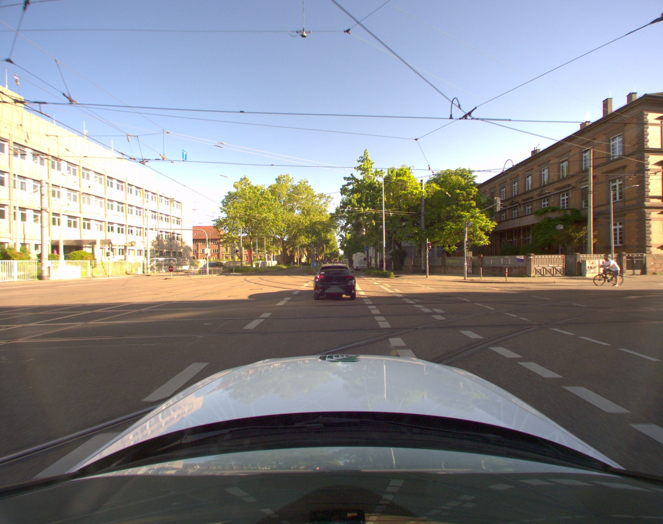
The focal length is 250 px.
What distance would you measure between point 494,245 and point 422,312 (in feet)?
129

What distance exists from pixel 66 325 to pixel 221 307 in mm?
3841

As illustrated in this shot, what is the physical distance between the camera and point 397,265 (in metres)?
33.6

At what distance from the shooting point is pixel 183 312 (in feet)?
26.3

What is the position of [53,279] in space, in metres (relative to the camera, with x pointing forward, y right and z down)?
(25.71, -29.34, 1.89)

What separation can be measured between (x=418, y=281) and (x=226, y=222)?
3162 centimetres

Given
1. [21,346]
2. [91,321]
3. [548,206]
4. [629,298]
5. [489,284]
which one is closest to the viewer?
[21,346]

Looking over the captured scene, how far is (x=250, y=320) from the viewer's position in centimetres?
676

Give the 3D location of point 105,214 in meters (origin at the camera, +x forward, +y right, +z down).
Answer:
(49.94, -46.43, -9.14)

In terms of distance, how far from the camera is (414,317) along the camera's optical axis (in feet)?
21.8

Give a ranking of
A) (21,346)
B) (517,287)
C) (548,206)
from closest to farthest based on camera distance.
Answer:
1. (21,346)
2. (517,287)
3. (548,206)

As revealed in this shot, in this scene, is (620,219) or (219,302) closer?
(219,302)

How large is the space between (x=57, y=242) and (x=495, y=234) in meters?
71.8

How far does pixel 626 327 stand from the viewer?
5.45 metres

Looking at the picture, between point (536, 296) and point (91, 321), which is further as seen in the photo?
point (536, 296)

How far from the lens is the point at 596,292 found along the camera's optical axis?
10.9 m

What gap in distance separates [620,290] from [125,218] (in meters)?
74.2

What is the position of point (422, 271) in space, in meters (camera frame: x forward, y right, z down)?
(26.97, 9.38, 1.18)

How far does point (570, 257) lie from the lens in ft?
71.1

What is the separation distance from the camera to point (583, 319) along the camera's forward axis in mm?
6223

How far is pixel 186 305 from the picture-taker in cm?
944

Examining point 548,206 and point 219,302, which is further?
point 548,206

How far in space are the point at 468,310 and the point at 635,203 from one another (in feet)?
93.1
